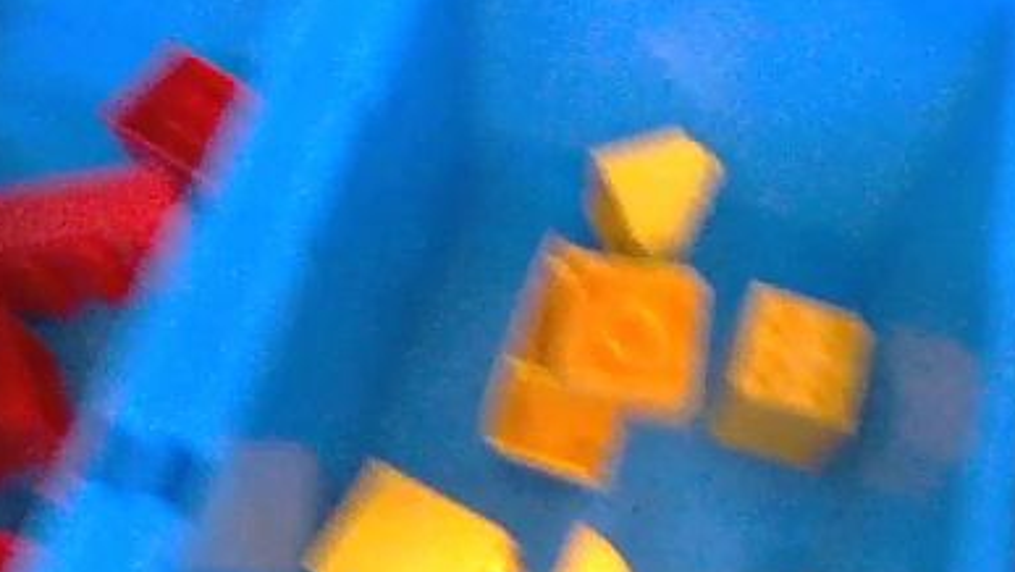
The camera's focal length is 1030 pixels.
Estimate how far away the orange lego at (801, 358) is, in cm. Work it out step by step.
Actual size ≈ 4.7 cm
Opposite edges: (775, 457), (817, 300)
Apparent size = sqrt((817 - 775)^2 + (457 - 300)^2) = 163 px
Distance from the camera = focal length * actual size / apparent size = 1030 * 4.7 / 163 = 29.7 cm
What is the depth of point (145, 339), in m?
0.177
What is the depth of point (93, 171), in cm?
30.1
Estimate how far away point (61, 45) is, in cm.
31.3
